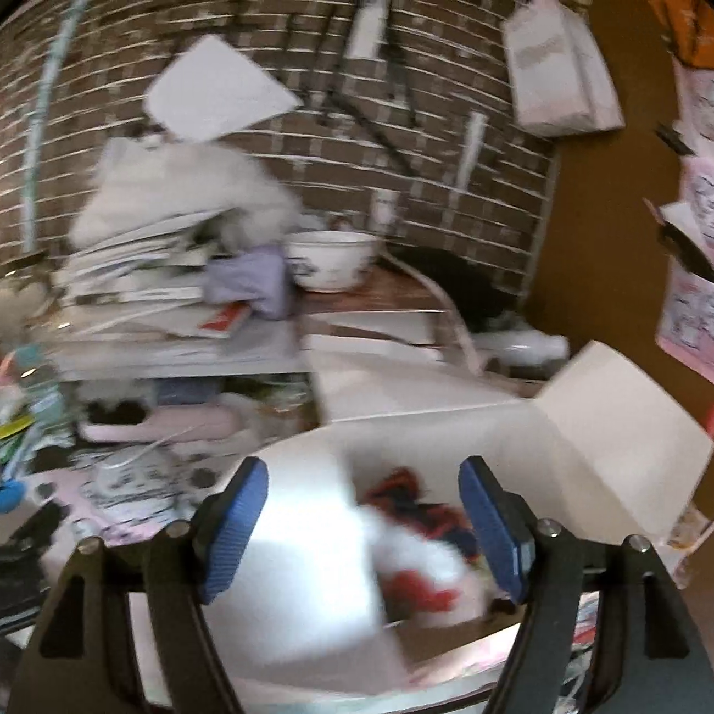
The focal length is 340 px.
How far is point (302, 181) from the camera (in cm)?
55.9
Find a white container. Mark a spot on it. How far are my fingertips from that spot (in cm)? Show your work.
Where the fingertips would meet: pixel (367, 465), depth: about 12.9 cm
White container: pixel (327, 261), depth: about 35.3 cm
Ahead = object depth - fingertip depth = 35.3 - 12.9 = 22.4 cm
Right of the fingertips: about -4.2 cm
Down from the fingertips: about -15.7 cm
Straight-line distance = sqrt(ahead^2 + right^2 + down^2) = sqrt(22.4^2 + (-4.2)^2 + (-15.7)^2) = 27.7 cm
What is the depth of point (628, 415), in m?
0.161
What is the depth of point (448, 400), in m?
0.222
